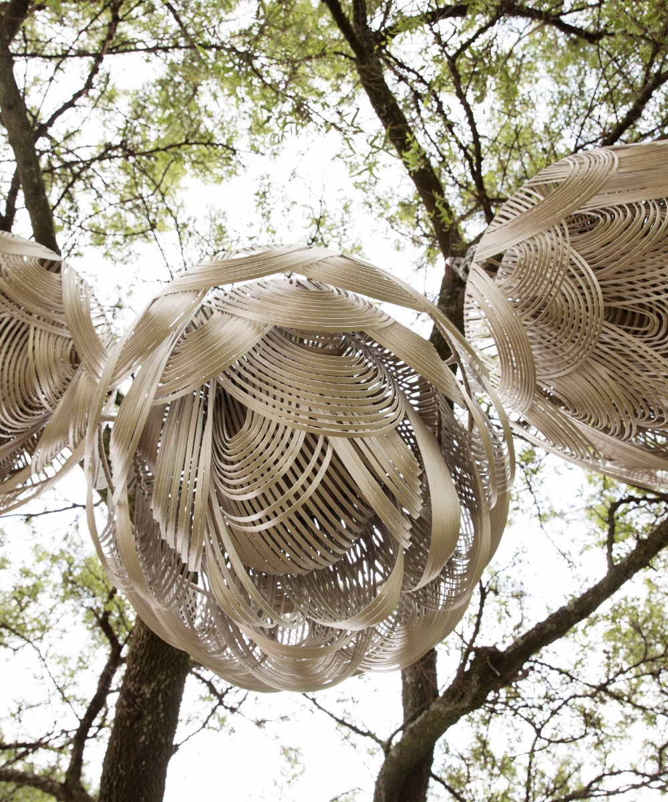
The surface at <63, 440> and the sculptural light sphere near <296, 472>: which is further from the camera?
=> The surface at <63, 440>
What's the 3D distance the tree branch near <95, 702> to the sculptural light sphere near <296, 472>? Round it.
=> 2.6 m
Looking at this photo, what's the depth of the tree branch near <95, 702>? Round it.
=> 4.6 m
